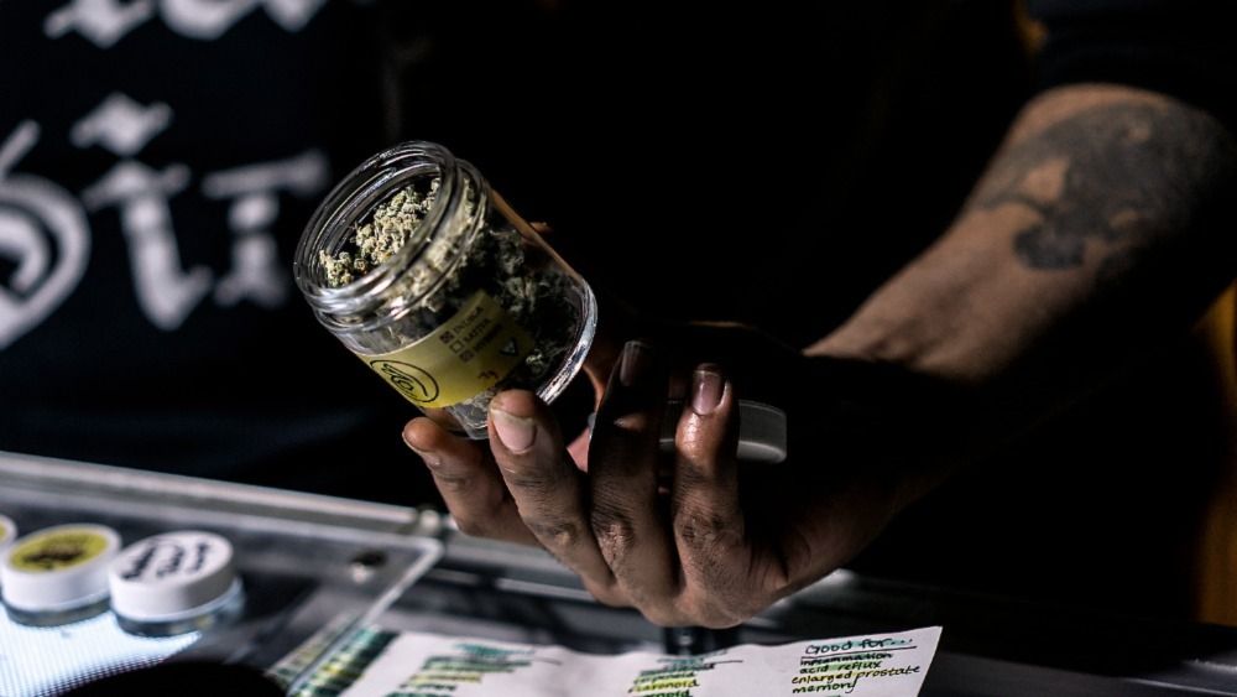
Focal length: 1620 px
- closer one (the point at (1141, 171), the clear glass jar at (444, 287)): the clear glass jar at (444, 287)
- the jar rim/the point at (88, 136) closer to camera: the jar rim
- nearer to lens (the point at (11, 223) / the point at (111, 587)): the point at (111, 587)
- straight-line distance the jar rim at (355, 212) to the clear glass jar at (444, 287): 62 millimeters
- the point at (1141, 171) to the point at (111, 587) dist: 439 millimeters
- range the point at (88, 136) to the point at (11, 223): 51 millimeters
